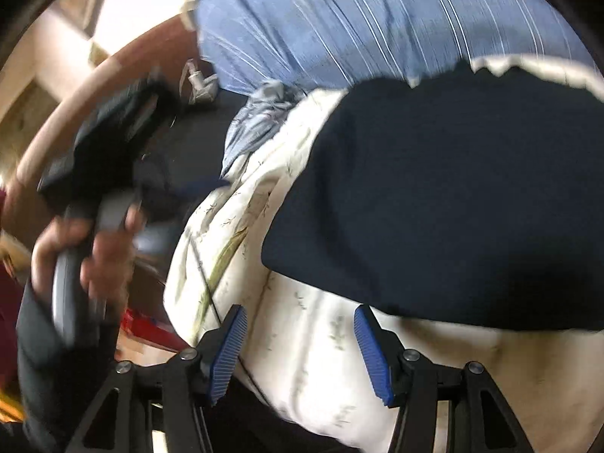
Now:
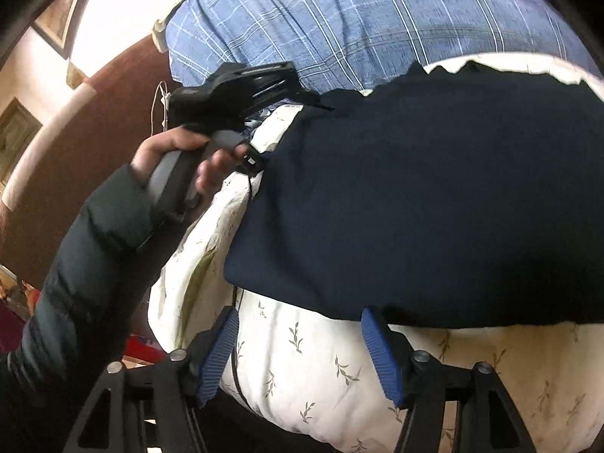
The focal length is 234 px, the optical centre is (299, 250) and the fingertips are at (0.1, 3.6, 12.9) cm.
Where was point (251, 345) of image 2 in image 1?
[283, 339]
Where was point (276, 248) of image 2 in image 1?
[324, 232]
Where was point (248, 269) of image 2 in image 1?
[290, 253]
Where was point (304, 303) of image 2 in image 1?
[354, 294]
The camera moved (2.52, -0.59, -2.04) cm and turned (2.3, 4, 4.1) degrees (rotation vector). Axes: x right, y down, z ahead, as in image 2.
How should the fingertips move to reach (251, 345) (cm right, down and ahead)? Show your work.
Match in image 1: (283, 339)
Lens distortion: too large to triangulate
Estimated depth ≈ 21.1 cm
Right of the camera ≈ -4.7 cm
Down from the camera ≈ 9.3 cm
Offset = (right, down, depth) − fingertips = (-4.7, 9.3, 21.1) − (0.1, 3.6, 12.9) = (-4.8, 5.7, 8.2) cm
Between the fingers? no
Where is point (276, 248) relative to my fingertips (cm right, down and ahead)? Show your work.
Match in image 1: (324, 232)
Lens distortion: small
Corrected for the turn = (324, 232) rotated by (-2.3, -4, -4.1) degrees = (307, 240)
Shift in x = 307 − 276 = 31 px
Pixels from centre = 307 − 299 = 8 px
Depth = (focal length × move right − pixels from centre × move ahead) ÷ shift = (234 × 2.52 − 8 × (-2.04)) ÷ 31 = (589.68 − (-16.32)) ÷ 31 = 606 ÷ 31 = 19.5 cm
Right of the camera = (x − centre x) × depth ÷ focal length = (276 − 299) × 19.5 ÷ 234 = -1.9 cm
Down from the camera = (y − centre y) × depth ÷ focal length = (248 − 250) × 19.5 ÷ 234 = -0.2 cm
Offset = (right, down, depth) − fingertips = (-1.9, -0.2, 19.5) − (0.1, 3.6, 12.9) = (-2.0, -3.8, 6.6) cm
Between the fingers? no
